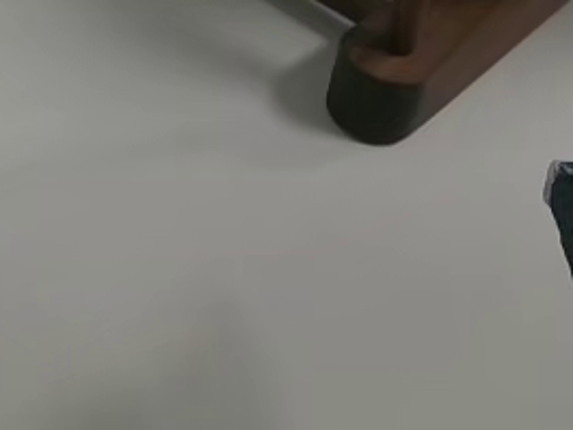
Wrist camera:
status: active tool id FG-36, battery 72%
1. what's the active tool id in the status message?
the active tool id is FG-36.
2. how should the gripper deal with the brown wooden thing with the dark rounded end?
go slowly and avoid bumping it
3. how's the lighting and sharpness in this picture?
dim and a bit blurry
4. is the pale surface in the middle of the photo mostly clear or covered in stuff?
it's mostly clear, with nothing sitting in the middle.
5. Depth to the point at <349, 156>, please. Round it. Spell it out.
Twenty centimetres.
